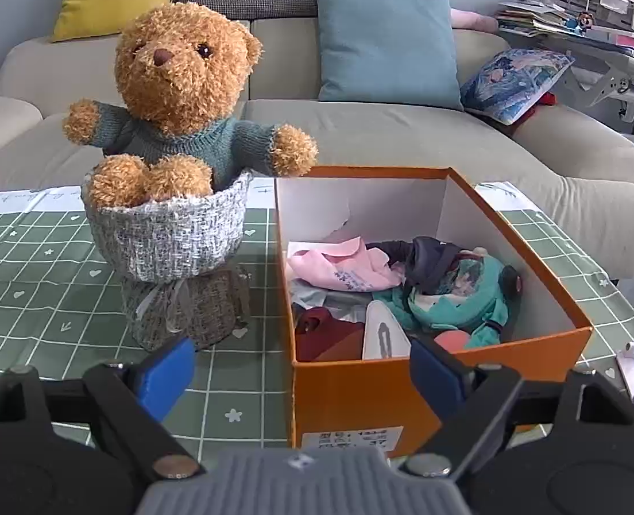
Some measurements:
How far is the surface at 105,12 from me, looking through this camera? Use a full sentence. The depth of the surface at 105,12 is 112.5cm.
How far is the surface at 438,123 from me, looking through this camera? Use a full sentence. The depth of the surface at 438,123 is 101.7cm.
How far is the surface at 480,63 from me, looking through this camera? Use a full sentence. The depth of the surface at 480,63 is 128.7cm.
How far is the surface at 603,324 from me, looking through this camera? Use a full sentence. The depth of the surface at 603,324 is 42.2cm.
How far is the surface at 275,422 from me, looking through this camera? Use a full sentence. The depth of the surface at 275,422 is 32.2cm.
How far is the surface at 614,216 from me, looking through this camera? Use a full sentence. The depth of the surface at 614,216 is 84.6cm.
